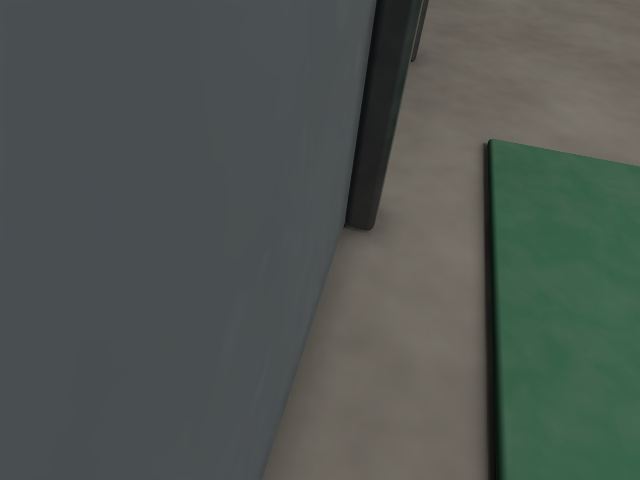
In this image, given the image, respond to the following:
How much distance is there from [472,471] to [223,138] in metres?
0.377

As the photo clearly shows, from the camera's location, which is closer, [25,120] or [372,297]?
[25,120]

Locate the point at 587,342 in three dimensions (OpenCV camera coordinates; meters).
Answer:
(0.282, 0.108, 0.460)

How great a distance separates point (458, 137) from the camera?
75.4 centimetres

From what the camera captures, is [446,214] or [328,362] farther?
[446,214]

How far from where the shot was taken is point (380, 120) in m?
0.456

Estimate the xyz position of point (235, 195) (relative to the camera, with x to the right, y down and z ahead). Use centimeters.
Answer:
(-2.8, -1.5, 14.5)

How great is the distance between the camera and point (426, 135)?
75.2 centimetres

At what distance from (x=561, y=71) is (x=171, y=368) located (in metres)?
1.109

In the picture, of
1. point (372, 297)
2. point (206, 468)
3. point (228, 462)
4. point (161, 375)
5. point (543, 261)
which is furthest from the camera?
point (543, 261)

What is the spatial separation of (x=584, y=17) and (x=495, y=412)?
1297 mm

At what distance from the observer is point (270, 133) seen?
0.549ft

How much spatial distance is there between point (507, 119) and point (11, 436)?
0.877 m

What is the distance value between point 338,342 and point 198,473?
29.0cm

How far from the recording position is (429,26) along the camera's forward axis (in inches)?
43.93

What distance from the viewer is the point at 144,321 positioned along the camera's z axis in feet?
0.338

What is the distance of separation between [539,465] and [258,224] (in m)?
0.347

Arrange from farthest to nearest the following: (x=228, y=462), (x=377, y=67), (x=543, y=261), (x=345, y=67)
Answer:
(x=543, y=261), (x=377, y=67), (x=345, y=67), (x=228, y=462)

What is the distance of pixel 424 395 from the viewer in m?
0.423

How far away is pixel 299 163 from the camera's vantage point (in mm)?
230

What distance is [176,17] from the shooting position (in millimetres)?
88

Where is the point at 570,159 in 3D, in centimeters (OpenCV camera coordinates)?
(40.2, -12.9, 70.1)

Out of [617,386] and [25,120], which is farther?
[617,386]
